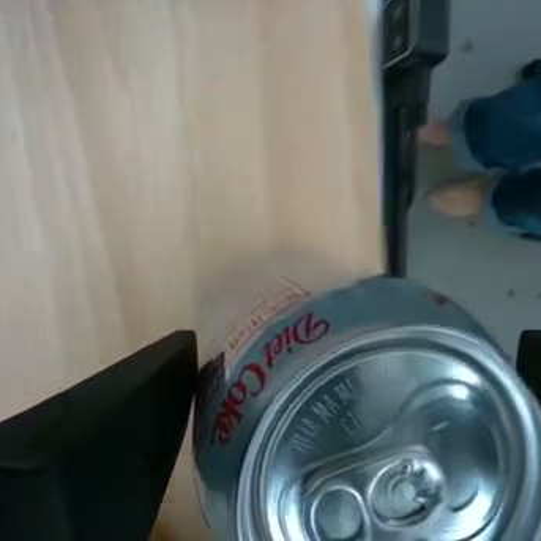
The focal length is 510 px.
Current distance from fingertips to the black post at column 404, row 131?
10.7 in

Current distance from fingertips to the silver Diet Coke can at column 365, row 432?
1.1 in

